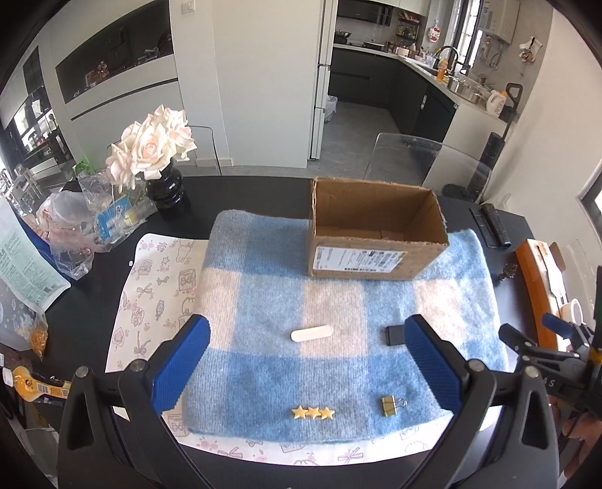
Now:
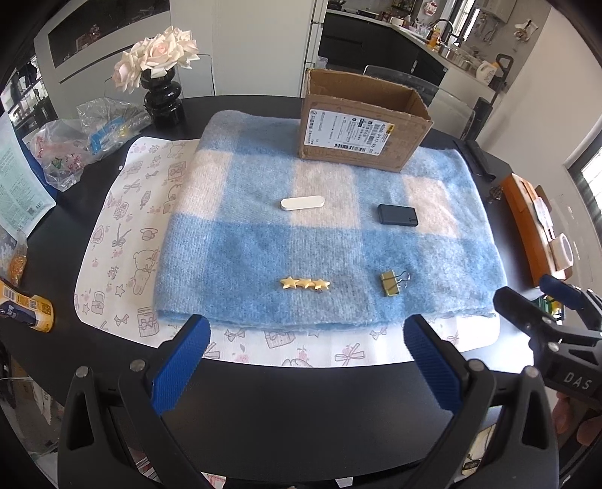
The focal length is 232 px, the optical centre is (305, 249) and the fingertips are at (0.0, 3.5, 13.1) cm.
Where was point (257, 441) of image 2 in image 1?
out of view
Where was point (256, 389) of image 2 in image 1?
[272, 478]
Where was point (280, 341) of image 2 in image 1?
[293, 448]
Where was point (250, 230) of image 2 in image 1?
[263, 362]
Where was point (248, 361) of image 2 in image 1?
[266, 461]
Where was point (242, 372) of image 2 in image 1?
[261, 468]
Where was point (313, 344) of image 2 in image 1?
[320, 450]
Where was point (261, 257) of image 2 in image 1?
[274, 390]
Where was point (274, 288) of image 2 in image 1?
[287, 417]
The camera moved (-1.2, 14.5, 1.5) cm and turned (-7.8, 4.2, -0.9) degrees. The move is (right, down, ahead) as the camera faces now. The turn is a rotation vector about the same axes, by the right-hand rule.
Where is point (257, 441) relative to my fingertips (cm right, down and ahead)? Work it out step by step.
Match in image 1: out of view, so can't triangulate
Depth ≈ 20.3 cm
Right of the camera ≈ -5.8 cm
Down from the camera ≈ 23.1 cm
Offset = (right, down, depth) - fingertips = (-5.8, 23.1, 20.3) - (0.0, 3.5, 13.1) = (-5.8, 19.6, 7.2) cm
Is that point where the fingertips would close? no
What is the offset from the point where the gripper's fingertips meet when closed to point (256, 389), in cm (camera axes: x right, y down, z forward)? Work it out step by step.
Match in image 1: (272, 478)
Lens distortion: too large to triangulate
Depth ≈ 23.4 cm
Right of the camera ≈ -5.9 cm
Down from the camera ≈ 16.5 cm
Offset = (right, down, depth) - fingertips = (-5.9, 16.5, 23.4) - (0.0, 3.5, 13.1) = (-5.9, 13.0, 10.3) cm
Is that point where the fingertips would close? no
